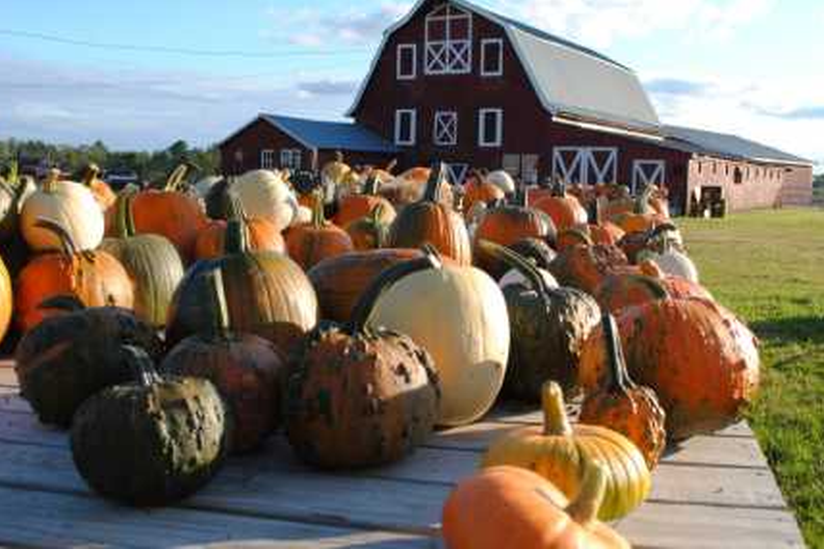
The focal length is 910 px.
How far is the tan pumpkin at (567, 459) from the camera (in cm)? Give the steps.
Edge pixels: (510, 430), (623, 517)
Real size ≈ 30.3 cm
Size in the image = √((623 − 510)² + (517 − 430)²) = 143 px
Distance from the camera = focal length × real size ÷ size in the image = 910 × 30.3 ÷ 143 = 192.8 cm
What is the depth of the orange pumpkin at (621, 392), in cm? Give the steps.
Edge pixels: (600, 321), (666, 444)
Real size ≈ 34.9 cm
Size in the image = √((666 − 600)² + (444 − 321)²) = 140 px
Distance from the camera = focal length × real size ÷ size in the image = 910 × 34.9 ÷ 140 = 226.8 cm
